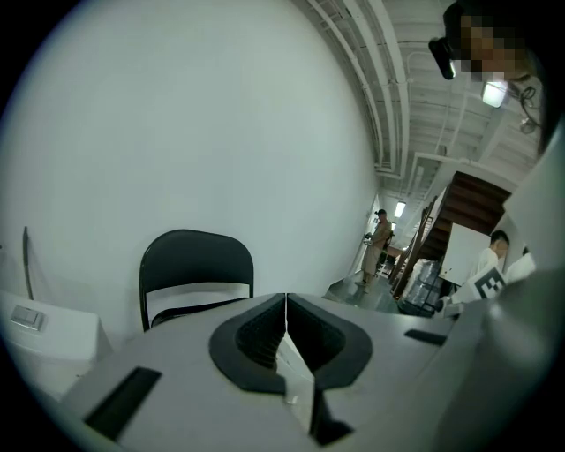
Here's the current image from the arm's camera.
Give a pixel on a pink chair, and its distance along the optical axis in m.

I can't answer that: there isn't a pink chair in the photo.

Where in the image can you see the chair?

(x=197, y=274)

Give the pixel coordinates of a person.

(x=380, y=244)

